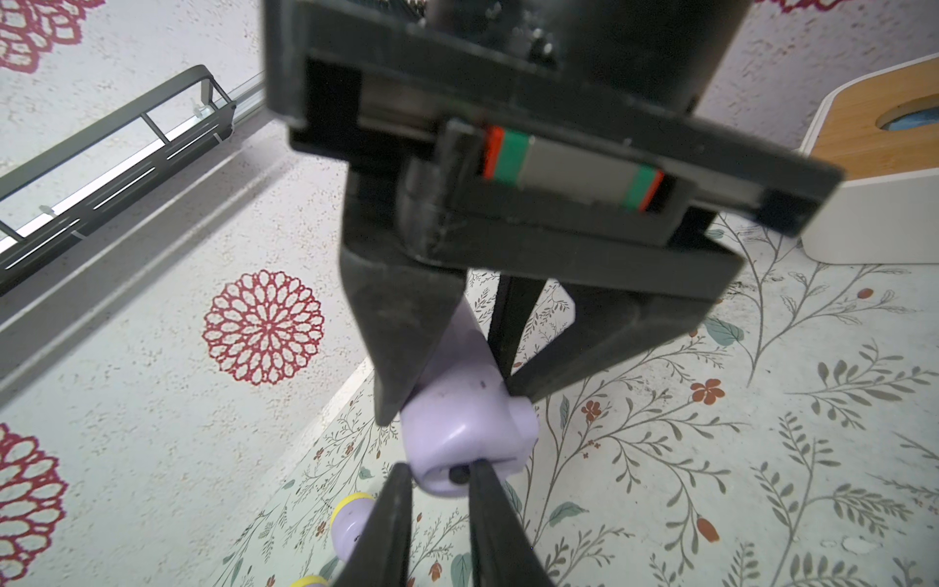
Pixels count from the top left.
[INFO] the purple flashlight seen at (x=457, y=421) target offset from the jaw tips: 0.2 cm to the right, then 1.9 cm up, then 0.1 cm forward
